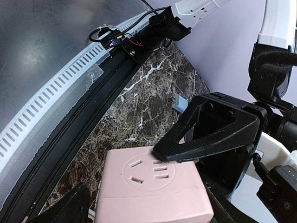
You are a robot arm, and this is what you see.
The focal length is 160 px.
Query: how far left right up down to get on the pink socket cube seen at (153, 188)
Answer in a sentence.
Result: Jog 0.2 inches to the right and 0.7 inches up.
